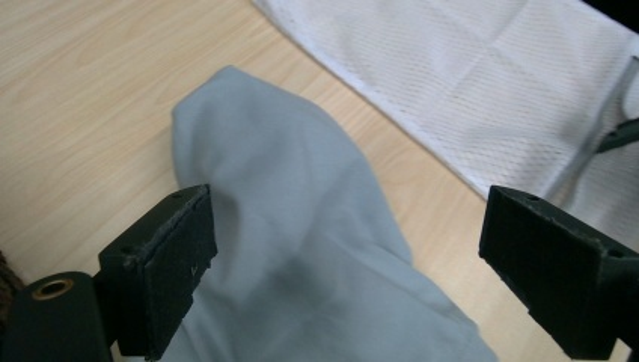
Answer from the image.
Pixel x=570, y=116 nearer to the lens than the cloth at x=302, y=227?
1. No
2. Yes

1

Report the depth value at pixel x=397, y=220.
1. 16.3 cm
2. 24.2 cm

2

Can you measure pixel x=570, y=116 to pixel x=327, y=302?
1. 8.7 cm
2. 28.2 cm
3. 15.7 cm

2

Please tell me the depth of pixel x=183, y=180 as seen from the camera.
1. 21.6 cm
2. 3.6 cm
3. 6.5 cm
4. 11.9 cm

1

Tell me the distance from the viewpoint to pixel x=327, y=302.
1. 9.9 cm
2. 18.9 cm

2

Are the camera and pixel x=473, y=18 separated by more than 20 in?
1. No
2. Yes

1

